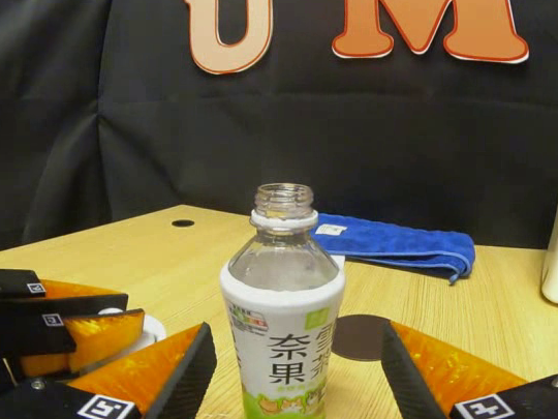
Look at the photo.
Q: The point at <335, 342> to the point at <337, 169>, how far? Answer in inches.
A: 15.1 inches
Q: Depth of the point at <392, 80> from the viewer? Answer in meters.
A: 0.492 meters
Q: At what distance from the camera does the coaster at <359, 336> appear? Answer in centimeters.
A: 31.4 centimeters
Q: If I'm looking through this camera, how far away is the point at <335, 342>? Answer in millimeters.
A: 306 millimeters
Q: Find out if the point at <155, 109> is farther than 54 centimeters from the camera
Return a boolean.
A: true
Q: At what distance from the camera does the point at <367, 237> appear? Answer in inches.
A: 21.0 inches
